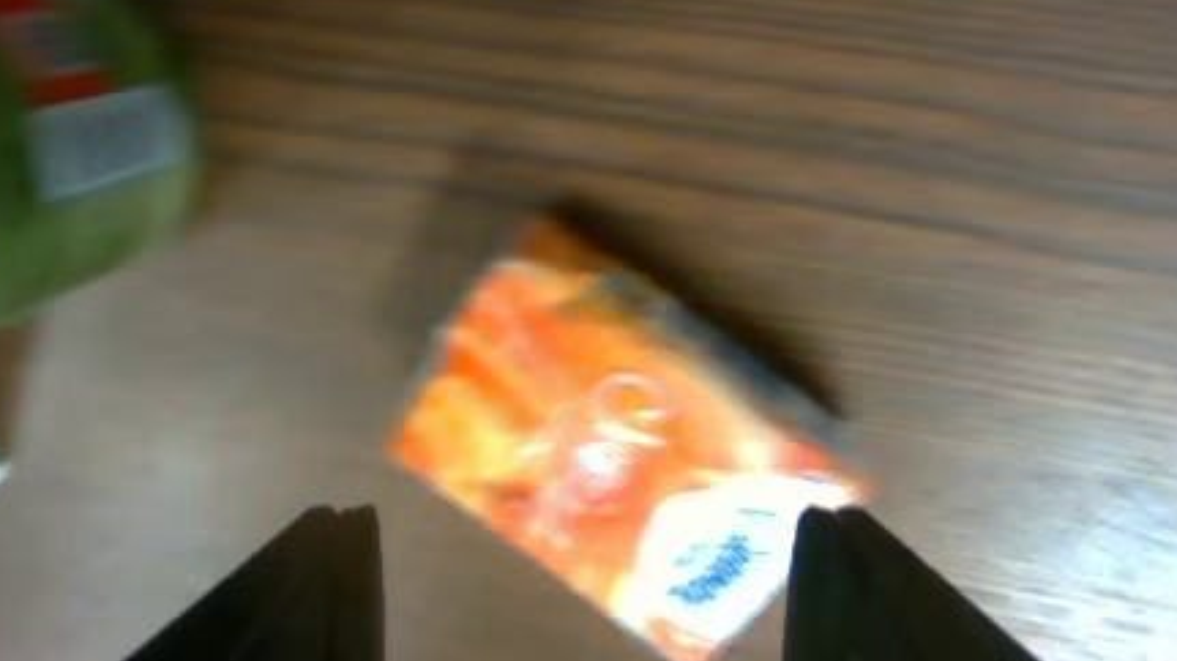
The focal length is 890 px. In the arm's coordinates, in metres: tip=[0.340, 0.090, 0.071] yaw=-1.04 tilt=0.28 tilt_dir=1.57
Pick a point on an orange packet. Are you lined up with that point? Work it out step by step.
Orange packet: at (613, 435)
Going straight down, the gripper lands at: (660, 330)
Gap right in the image ~ -0.007 m
Gap up in the image ~ -0.018 m
Image right, in the arm's axes = (cos(yaw), sin(yaw)) = (cos(-1.04), sin(-1.04)) = (0.506, -0.862)
Image up, in the arm's axes = (-sin(yaw), cos(yaw)) = (0.862, 0.506)
Move = gap right * image right + gap up * image up = -0.007 * (0.506, -0.862) + (-0.018) * (0.862, 0.506) = (-0.019, -0.003) m
Target = tip + move = (0.340, 0.090) + (-0.019, -0.003) = (0.321, 0.087) m
Distance to move = sqrt((-0.019)**2 + (-0.003)**2) = 0.019 m
Lined up (within 0.02 m)? 0.019 < 0.02, so yes
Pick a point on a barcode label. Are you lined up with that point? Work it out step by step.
Barcode label: at (116, 137)
Going straight down, the gripper lands at: (660, 330)
Gap right in the image ~ -0.098 m
Gap up in the image ~ 0.031 m
Image right, in the arm's axes = (cos(yaw), sin(yaw)) = (cos(-1.04), sin(-1.04)) = (0.506, -0.862)
Image up, in the arm's axes = (-sin(yaw), cos(yaw)) = (0.862, 0.506)
Move = gap right * image right + gap up * image up = -0.098 * (0.506, -0.862) + 0.031 * (0.862, 0.506) = (-0.023, 0.100) m
Target = tip + move = (0.340, 0.090) + (-0.023, 0.100) = (0.317, 0.190) m
Distance to move = sqrt((-0.023)**2 + 0.100**2) = 0.103 m
Lined up (within 0.02 m)? 0.103 >= 0.02, so no
